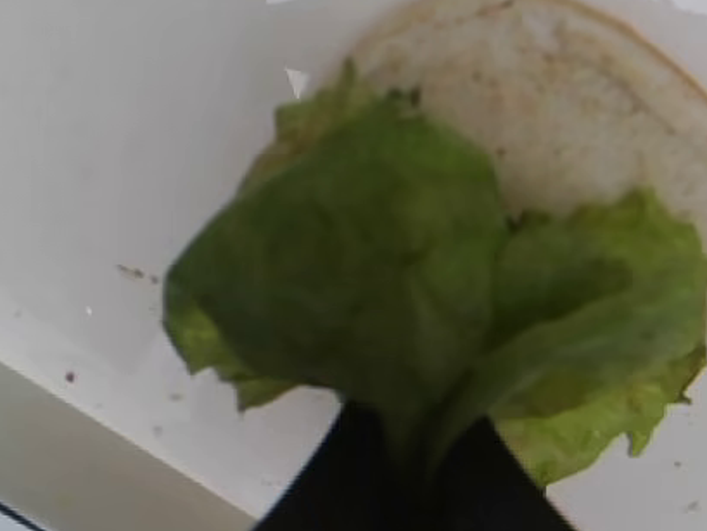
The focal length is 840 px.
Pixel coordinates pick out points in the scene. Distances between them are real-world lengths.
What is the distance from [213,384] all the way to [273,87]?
73mm

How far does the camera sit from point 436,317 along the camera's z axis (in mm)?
97

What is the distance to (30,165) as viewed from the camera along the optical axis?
0.173 m

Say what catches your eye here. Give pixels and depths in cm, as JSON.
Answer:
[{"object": "cream tray", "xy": [66, 83], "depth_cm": 16.4}, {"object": "green lettuce", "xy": [379, 255], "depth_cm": 9.8}]

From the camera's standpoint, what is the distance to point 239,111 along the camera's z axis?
16.1 cm

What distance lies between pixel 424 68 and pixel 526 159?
24 millimetres

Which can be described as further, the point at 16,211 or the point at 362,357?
the point at 16,211

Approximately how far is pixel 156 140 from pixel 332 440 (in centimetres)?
8.9

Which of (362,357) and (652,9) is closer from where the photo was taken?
(362,357)

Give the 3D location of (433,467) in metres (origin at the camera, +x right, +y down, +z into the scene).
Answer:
(0.009, 0.023, 0.096)

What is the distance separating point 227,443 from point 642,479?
0.096m

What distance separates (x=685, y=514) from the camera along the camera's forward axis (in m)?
0.196

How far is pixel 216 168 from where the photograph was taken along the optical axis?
16.8 centimetres

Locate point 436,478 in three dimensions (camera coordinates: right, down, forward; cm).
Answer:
(0.9, 2.3, 9.4)

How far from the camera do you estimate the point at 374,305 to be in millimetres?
98

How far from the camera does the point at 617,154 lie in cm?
14.3

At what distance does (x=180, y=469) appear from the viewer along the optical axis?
0.210 m

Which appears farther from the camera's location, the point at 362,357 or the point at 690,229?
the point at 690,229
